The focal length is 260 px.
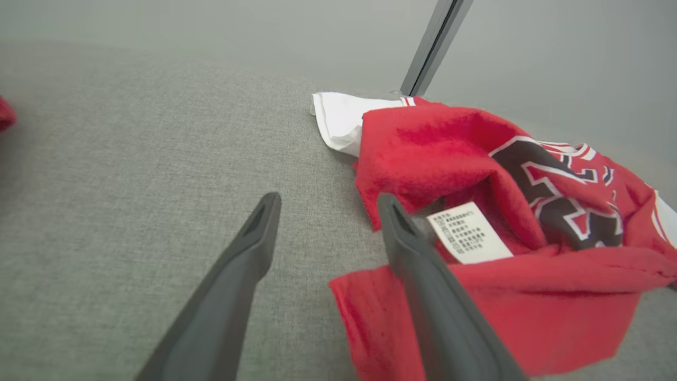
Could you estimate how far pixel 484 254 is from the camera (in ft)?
0.381

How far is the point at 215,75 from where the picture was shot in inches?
10.23

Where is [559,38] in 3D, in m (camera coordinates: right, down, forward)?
(0.481, -0.314, 0.534)

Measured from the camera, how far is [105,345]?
3.72 inches

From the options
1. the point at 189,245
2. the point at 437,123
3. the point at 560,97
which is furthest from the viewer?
the point at 560,97

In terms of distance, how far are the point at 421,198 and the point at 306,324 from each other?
8.9 cm

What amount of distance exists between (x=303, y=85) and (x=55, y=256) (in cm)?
23.9

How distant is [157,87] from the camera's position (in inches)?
8.76

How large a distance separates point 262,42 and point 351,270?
554mm

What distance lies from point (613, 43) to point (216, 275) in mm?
863

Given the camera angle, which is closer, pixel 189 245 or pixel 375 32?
pixel 189 245

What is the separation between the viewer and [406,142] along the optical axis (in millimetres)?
152

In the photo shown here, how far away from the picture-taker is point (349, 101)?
23.4 cm

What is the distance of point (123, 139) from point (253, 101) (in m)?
0.104

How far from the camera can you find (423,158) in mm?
147

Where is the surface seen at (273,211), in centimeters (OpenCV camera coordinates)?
(-2.3, 1.0, 9.3)

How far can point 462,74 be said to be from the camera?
0.603m

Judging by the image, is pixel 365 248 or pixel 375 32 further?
pixel 375 32

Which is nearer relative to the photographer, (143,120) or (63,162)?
(63,162)

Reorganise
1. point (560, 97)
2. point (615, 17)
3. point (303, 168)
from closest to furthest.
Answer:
1. point (303, 168)
2. point (615, 17)
3. point (560, 97)

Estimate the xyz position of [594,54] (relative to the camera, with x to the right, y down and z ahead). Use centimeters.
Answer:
(58.3, -29.1, 55.2)

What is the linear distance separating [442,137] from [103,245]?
18.7cm

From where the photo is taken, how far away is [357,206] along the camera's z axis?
16.6 centimetres
